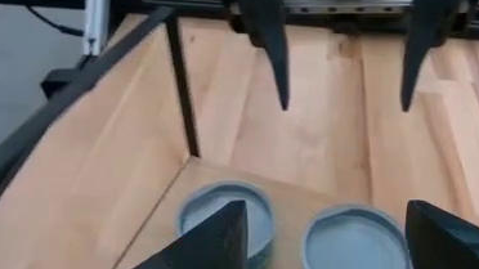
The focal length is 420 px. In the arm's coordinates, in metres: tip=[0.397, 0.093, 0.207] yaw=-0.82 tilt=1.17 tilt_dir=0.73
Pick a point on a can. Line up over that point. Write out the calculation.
Can: at (357, 254)
Spot straight below the gripper: below the picture
Error right in the picture ≈ 0.029 m
Error up in the picture ≈ 0.060 m
Picture right, in the arm's axes = (cos(yaw), sin(yaw)) = (cos(-0.82), sin(-0.82)) = (0.682, -0.731)
Picture up, in the arm's axes = (-sin(yaw), cos(yaw)) = (0.731, 0.682)
Move = error right · picture right + error up · picture up = 0.029 · (0.682, -0.731) + 0.060 · (0.731, 0.682) = (0.064, 0.020) m
Goal = tip + move = (0.397, 0.093) + (0.064, 0.020) = (0.461, 0.113) m
Length of the move = √(0.064² + 0.020²) = 0.067 m
Already lined up (within 0.02 m)? 0.067 ≥ 0.02, so no
